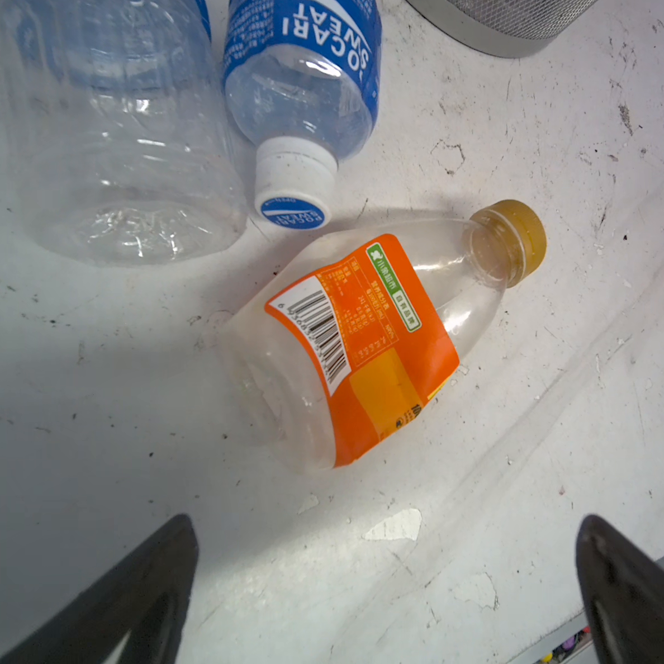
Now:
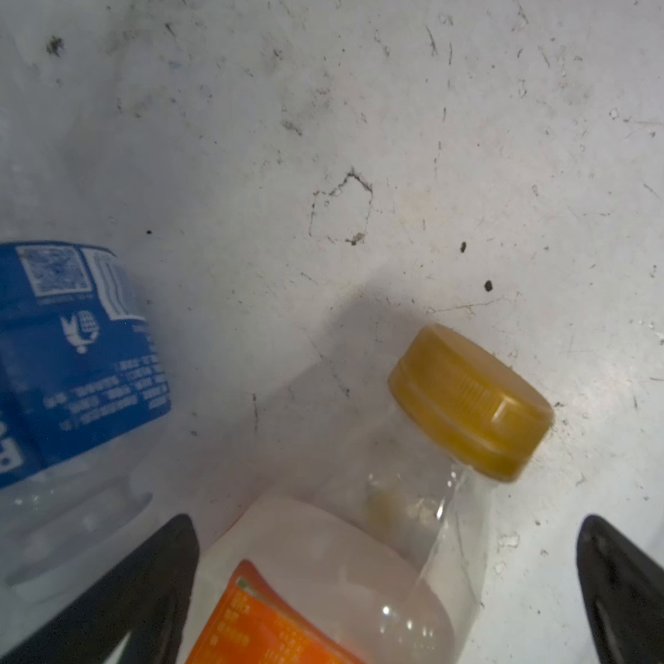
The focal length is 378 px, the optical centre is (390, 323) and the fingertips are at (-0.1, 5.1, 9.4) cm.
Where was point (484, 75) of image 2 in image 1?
[520, 158]
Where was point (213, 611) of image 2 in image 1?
[342, 259]
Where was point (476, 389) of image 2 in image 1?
[531, 222]
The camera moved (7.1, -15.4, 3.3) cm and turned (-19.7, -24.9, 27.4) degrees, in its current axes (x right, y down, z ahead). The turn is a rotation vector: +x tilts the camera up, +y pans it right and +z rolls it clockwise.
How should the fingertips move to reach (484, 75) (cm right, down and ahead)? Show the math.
In image 1: (520, 158)
Lens distortion: small
With the camera's turn undone = (520, 158) rotated by (19.7, 24.9, -27.4) degrees = (626, -250)
Parallax in y = -250 - 75 = -325 px
Pixels from centre = -250 - 323 = -573 px
Depth = (focal length * move down - pixels from centre * move ahead) / parallax = (378 * (-15.4) - (-573) * 3.3) / (-325) = (-5821.2 - (-1890.9)) / (-325) = -3930.3 / (-325) = 12.1 cm
Right of the camera: about 3.0 cm
Down from the camera: about -7.4 cm
Offset = (right, down, depth) - fingertips = (3.0, -7.4, 12.1) - (-0.1, 5.1, 9.4) = (3.1, -12.5, 2.7) cm
Between the fingers? no
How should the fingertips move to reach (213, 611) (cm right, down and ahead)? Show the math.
In image 1: (342, 259)
Lens distortion: small
With the camera's turn undone = (342, 259) rotated by (19.7, 24.9, -27.4) degrees = (446, 104)
Parallax in y = 104 - 611 = -507 px
Pixels from centre = 104 - 323 = -219 px
Depth = (focal length * move down - pixels from centre * move ahead) / parallax = (378 * (-15.4) - (-219) * 3.3) / (-507) = (-5821.2 - (-722.7)) / (-507) = -5098.5 / (-507) = 10.1 cm
Right of the camera: about -4.7 cm
Down from the camera: about 7.2 cm
Offset = (right, down, depth) - fingertips = (-4.7, 7.2, 10.1) - (-0.1, 5.1, 9.4) = (-4.6, 2.1, 0.7) cm
Between the fingers? no
